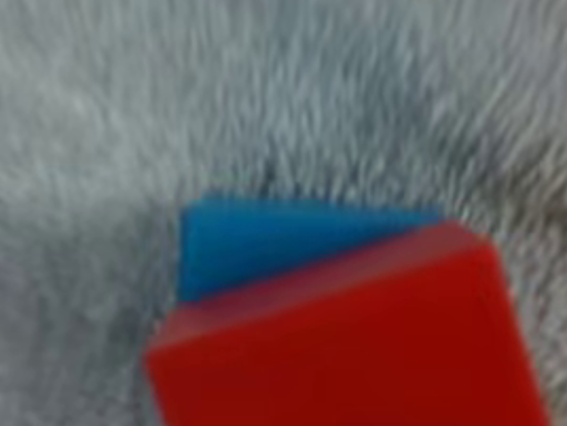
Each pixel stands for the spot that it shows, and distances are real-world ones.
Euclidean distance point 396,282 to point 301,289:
1.5 centimetres
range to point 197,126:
20.3 centimetres
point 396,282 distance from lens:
13.4 centimetres
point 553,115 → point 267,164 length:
4.6 centimetres
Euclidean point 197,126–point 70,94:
2.1 centimetres
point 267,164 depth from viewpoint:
20.3 centimetres
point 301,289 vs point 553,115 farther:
point 553,115
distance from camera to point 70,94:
20.3 centimetres
